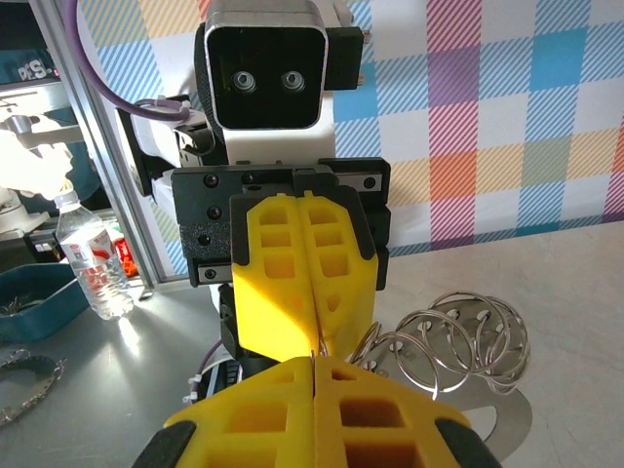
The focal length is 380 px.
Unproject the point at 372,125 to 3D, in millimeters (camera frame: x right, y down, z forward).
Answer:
(114, -191, 665)

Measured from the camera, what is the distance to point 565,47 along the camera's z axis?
626 millimetres

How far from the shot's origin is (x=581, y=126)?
68.5cm

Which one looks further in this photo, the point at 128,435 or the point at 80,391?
the point at 80,391

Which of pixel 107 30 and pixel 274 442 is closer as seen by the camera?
pixel 274 442

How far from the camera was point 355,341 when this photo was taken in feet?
0.394

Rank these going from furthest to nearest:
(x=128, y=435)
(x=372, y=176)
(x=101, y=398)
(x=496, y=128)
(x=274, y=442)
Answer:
(x=496, y=128) > (x=101, y=398) > (x=128, y=435) > (x=372, y=176) > (x=274, y=442)

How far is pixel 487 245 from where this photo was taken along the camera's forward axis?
0.701 m

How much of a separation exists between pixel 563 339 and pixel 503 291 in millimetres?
114

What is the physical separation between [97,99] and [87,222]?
0.200 metres

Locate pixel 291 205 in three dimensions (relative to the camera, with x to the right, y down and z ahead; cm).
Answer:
(-0.6, -1.2, 14.7)

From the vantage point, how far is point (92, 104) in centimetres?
61.0

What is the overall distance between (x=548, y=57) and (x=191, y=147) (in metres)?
0.636

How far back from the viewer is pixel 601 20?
61.2cm

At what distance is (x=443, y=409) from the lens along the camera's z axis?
6.6 centimetres

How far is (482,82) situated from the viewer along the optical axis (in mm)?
643

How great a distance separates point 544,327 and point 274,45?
0.520 m

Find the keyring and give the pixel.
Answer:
(458, 336)
